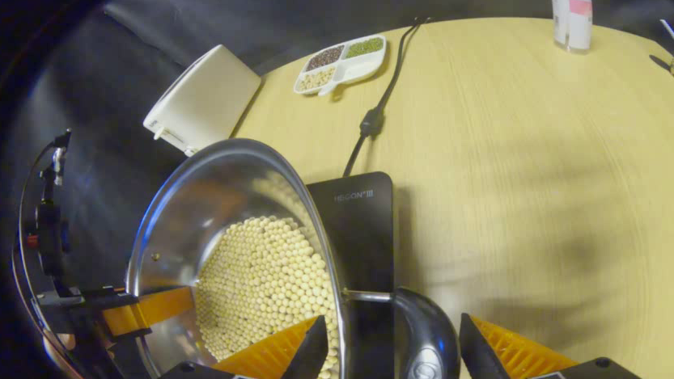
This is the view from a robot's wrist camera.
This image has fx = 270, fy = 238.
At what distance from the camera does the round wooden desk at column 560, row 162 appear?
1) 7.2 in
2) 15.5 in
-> 1
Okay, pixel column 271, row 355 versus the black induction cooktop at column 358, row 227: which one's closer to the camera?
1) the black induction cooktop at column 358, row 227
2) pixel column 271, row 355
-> 2
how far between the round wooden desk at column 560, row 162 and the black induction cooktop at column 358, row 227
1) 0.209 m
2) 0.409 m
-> 1
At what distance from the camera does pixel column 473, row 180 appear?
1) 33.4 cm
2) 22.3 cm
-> 2
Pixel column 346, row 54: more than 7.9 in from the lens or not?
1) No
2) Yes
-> 2
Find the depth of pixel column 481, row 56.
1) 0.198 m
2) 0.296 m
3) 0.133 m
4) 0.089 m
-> 2
